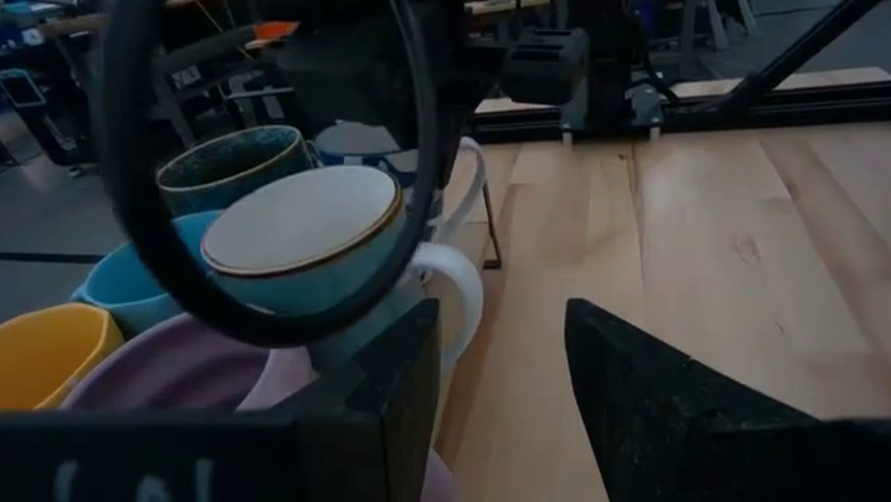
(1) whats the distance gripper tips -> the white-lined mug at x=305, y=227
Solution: Approximately 13.0 cm.
